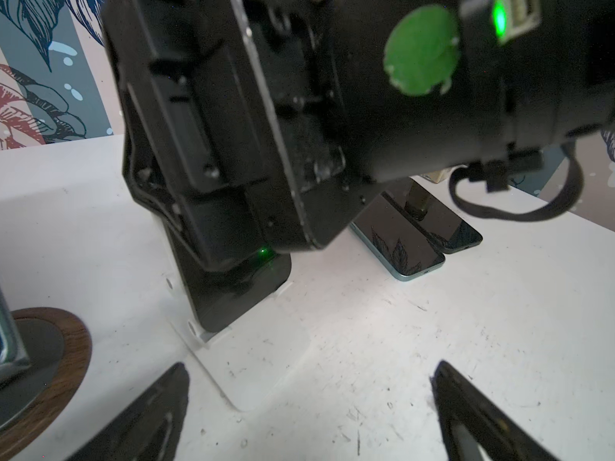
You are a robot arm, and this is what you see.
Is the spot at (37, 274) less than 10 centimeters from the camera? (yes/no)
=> No.
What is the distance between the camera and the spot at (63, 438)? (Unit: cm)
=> Looks like 14.2 centimeters.
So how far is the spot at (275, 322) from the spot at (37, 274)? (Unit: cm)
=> Just about 19.7 centimeters.
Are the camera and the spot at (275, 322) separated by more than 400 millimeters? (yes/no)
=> No.
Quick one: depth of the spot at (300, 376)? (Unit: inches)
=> 7.1 inches.
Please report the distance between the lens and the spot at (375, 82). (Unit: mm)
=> Depth: 60 millimeters.
